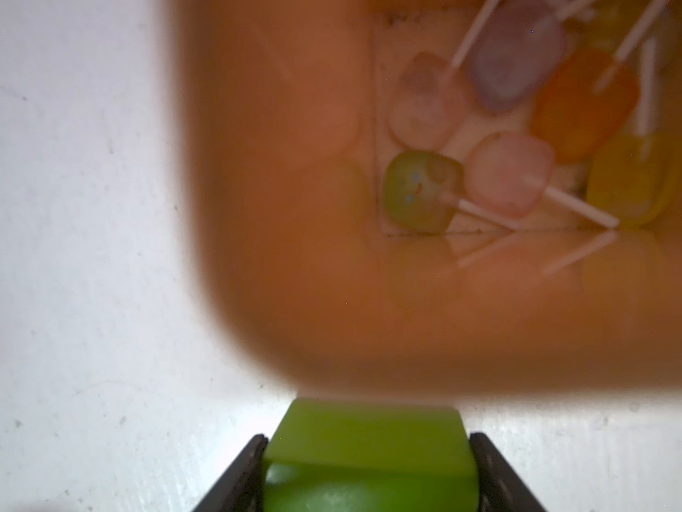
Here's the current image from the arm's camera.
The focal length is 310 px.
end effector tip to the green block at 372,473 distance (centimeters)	1.9
